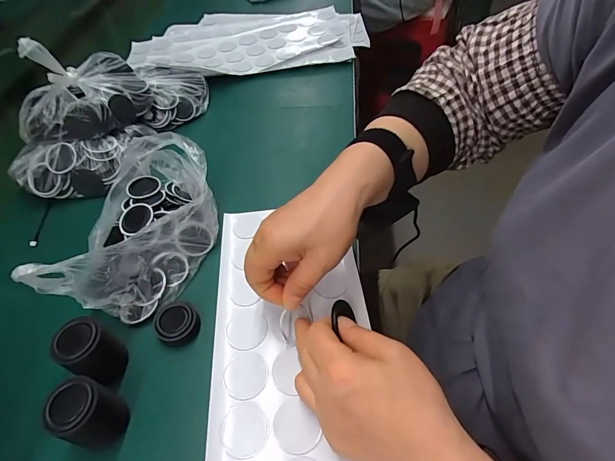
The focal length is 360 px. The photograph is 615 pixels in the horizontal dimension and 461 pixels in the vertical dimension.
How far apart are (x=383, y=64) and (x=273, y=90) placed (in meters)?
0.956

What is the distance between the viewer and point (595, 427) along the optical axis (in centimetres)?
19.9

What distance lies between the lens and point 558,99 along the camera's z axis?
0.918 feet

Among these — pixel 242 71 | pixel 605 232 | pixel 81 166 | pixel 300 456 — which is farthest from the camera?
pixel 242 71

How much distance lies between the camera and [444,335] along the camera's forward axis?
0.386 m

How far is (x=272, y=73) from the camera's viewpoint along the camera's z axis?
60.5 centimetres

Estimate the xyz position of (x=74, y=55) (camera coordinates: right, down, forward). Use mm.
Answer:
(-728, -543, 1086)

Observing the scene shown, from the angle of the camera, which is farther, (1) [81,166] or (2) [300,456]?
(1) [81,166]

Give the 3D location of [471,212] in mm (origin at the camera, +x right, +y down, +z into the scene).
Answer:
(223, -25, 511)

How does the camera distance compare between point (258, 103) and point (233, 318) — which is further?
point (258, 103)

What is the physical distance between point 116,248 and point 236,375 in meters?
0.155

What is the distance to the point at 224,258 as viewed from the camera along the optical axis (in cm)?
37.8

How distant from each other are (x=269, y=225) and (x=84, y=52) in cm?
117.4

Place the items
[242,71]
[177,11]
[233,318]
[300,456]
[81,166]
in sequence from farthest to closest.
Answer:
[177,11], [242,71], [81,166], [233,318], [300,456]

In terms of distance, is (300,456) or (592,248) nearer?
(592,248)

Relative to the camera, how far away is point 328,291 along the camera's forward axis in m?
0.350

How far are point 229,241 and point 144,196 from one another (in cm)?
11.3

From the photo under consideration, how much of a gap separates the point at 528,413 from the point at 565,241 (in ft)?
0.388

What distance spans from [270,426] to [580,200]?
0.864ft

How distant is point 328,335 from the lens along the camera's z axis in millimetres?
260

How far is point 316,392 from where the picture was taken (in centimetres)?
25.4

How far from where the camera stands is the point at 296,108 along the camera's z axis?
554 mm

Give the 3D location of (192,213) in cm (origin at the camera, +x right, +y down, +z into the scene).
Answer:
(-11.8, -1.8, 36.3)
